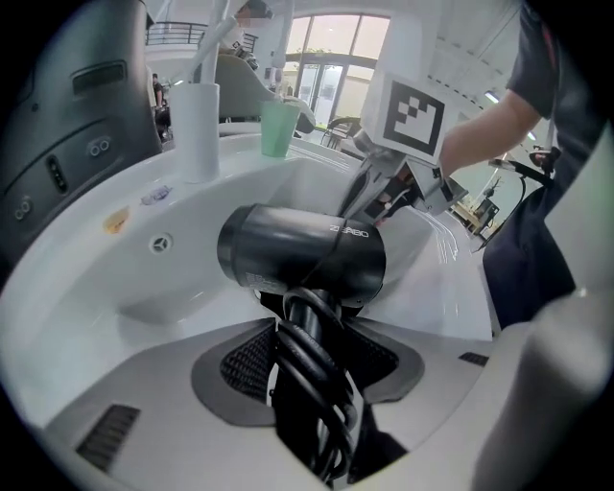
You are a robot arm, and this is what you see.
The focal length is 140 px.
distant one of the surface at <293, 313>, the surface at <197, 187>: the surface at <197, 187>
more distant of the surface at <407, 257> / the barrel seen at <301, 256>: the surface at <407, 257>
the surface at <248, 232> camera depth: 10.2 cm
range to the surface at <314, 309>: 9.8 cm
